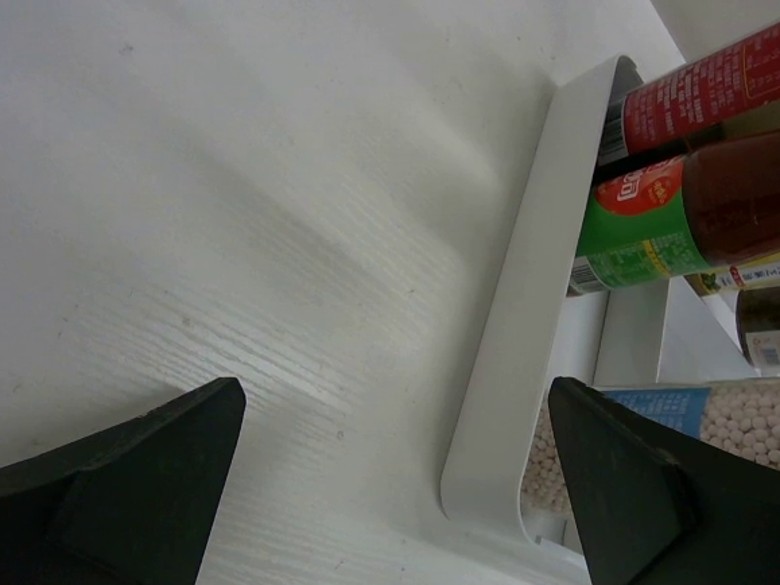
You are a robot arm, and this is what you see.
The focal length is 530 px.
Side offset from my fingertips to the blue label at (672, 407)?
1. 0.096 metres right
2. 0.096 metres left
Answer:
1
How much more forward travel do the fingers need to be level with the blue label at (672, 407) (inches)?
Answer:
0.5 inches
